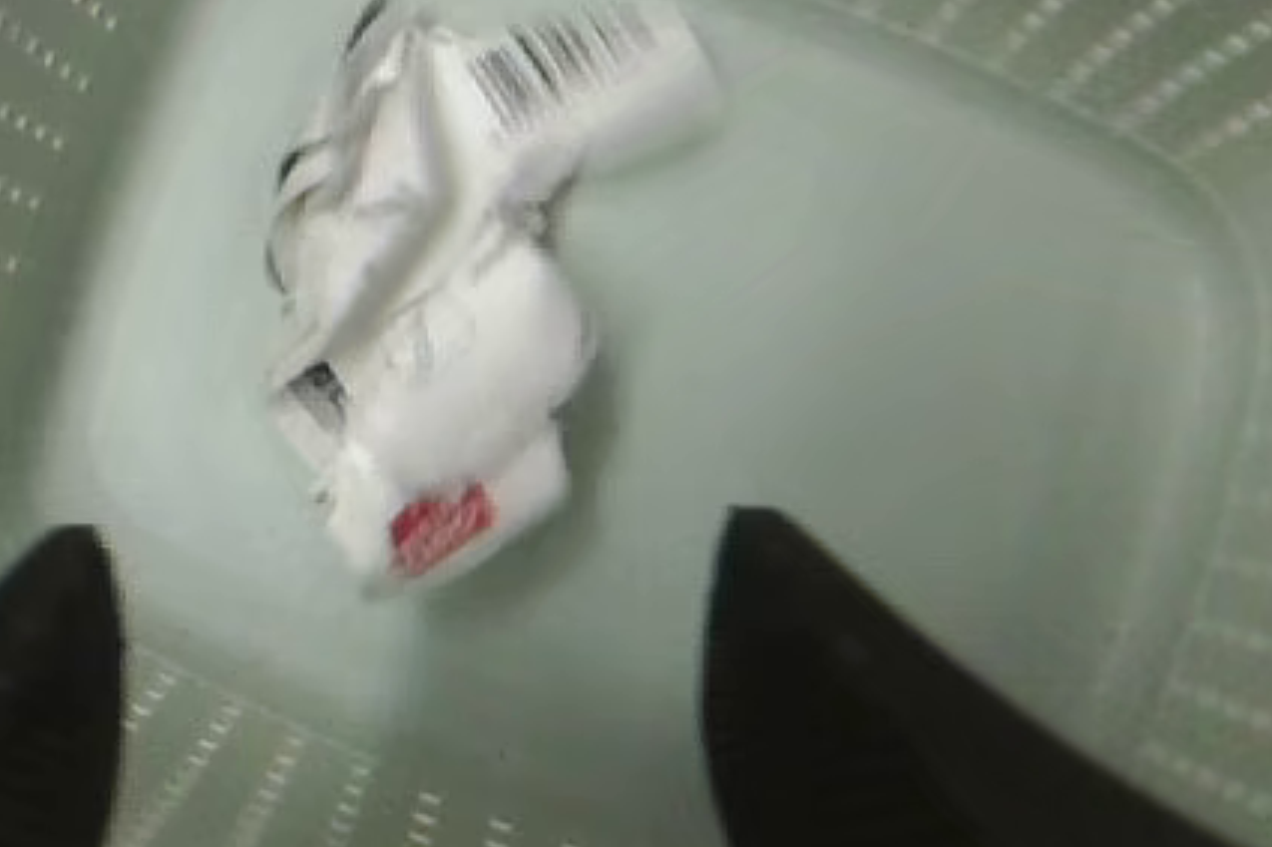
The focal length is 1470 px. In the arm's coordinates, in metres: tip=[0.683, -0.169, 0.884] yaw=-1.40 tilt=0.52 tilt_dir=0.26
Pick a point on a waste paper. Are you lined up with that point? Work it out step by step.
Waste paper: pixel (444, 279)
Going straight down, the gripper lands at: (442, 567)
Error right in the image ≈ 0.001 m
Error up in the image ≈ 0.040 m
Image right, in the arm's axes = (cos(yaw), sin(yaw)) = (cos(-1.40), sin(-1.40)) = (0.170, -0.985)
Image up, in the arm's axes = (-sin(yaw), cos(yaw)) = (0.985, 0.170)
Move = error right × image right + error up × image up = 0.001 × (0.170, -0.985) + 0.040 × (0.985, 0.170) = (0.040, 0.006) m
New position = tip + move = (0.683, -0.169) + (0.040, 0.006) = (0.723, -0.163) m
Distance to move = √(0.040² + 0.006²) = 0.040 m
Lined up (within 0.02 m)? 0.040 ≥ 0.02, so no
